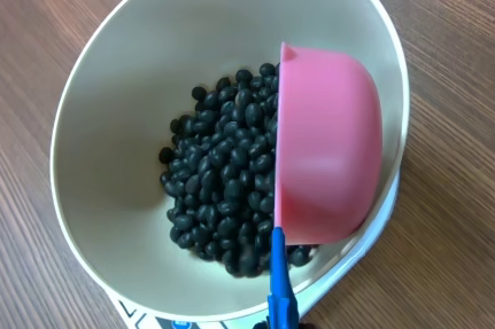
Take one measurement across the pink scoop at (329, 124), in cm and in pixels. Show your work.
Real span: about 6.9 cm
Endpoints: (329, 51), (329, 242)
Span in the image = 242 - 51 = 191 px
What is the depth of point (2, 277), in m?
0.322
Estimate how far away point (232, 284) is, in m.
0.185
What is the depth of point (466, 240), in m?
0.208
